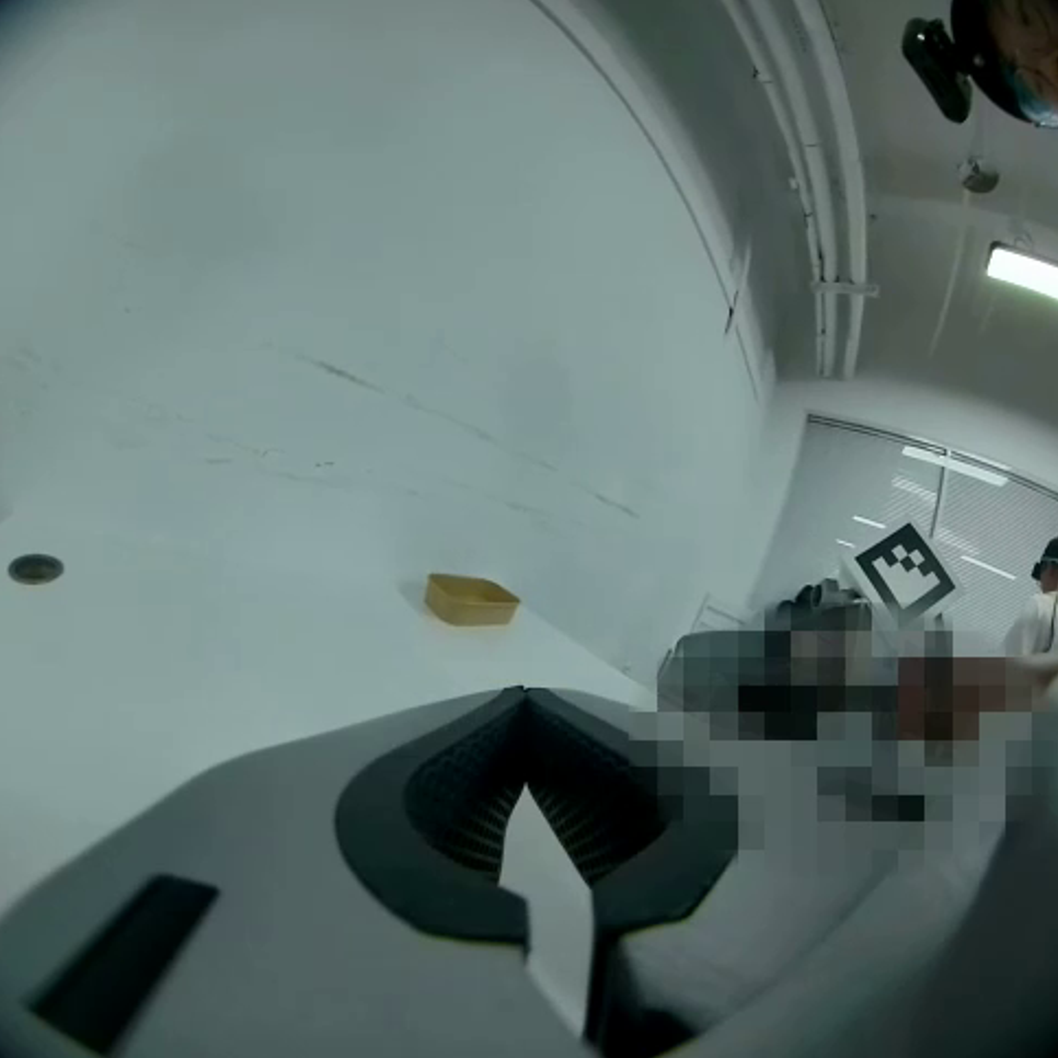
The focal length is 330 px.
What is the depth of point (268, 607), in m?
0.341
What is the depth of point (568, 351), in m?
0.699
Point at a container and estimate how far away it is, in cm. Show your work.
Position in the image: (483, 610)
Edge pixels: (425, 597), (514, 607)
Apparent span = √((514 - 425)² + (607 - 597)²) = 90 px
True span ≈ 15.9 cm
Depth = focal length × true span / apparent span = 330 × 15.9 / 90 = 58.3 cm
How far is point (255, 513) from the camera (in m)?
0.393
